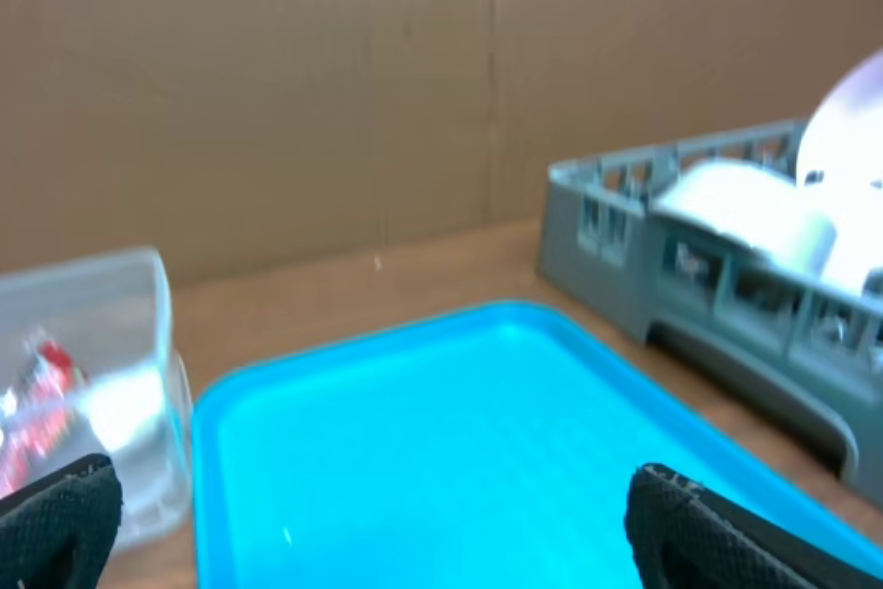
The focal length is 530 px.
Is the tray @ (419,455) right of the gripper or left of it? Answer: Right, that's it.
if the hand moves 10 centimeters straight ahead, does it still fall short of the grey dish rack @ (793,337)
Write 1 for yes and 0 for no. Answer: 1
Does reaching the grey dish rack @ (793,337) mean moving the hand left or right? Answer: Easy: right.
How far must the jaws travel forward to reach the level of the tray @ (419,455)? Round it. Answer: 19 centimeters or so.
